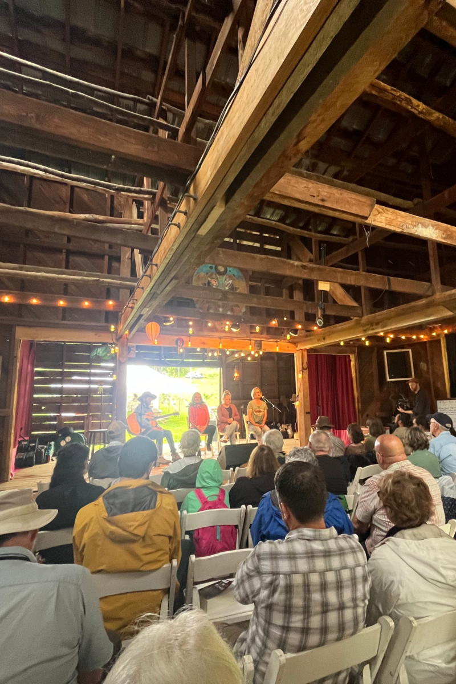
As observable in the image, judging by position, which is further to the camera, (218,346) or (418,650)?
(218,346)

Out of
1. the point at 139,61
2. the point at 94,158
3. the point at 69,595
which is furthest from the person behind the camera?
the point at 139,61

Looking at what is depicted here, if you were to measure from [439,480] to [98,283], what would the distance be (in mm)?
5058

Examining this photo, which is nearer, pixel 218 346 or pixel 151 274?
pixel 151 274

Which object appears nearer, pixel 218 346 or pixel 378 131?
pixel 378 131

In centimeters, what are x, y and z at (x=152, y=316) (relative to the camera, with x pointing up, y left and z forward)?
(48, 139, 602)

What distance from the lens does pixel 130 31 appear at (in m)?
4.64

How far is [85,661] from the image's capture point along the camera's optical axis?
3.53ft

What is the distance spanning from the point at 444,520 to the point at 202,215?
276 cm

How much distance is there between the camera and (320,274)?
499 centimetres

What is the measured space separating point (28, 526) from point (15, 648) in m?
0.39

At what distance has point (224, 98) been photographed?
536cm

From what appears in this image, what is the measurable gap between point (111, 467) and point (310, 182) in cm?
343

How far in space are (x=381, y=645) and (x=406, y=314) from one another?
600 centimetres

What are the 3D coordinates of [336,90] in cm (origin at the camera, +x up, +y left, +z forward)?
(99, -42, 129)

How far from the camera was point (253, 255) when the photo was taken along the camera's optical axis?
444cm

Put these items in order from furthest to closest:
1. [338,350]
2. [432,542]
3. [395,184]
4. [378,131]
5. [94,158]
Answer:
1. [338,350]
2. [395,184]
3. [378,131]
4. [94,158]
5. [432,542]

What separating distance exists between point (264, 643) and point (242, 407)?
1074 cm

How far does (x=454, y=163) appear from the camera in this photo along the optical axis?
21.6 ft

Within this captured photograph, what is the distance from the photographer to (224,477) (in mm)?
3961

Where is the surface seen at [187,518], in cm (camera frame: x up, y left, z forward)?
(-117, 27, 216)

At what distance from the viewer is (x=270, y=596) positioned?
3.87 ft

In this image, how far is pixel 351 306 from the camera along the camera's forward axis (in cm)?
690
